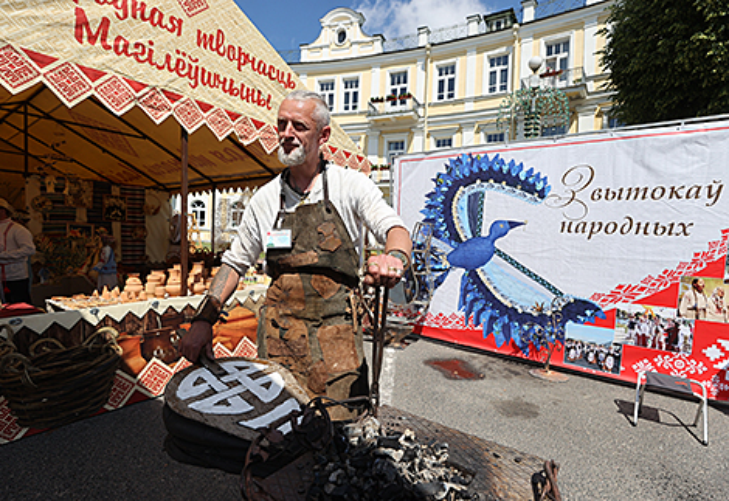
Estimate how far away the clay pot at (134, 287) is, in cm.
396.3
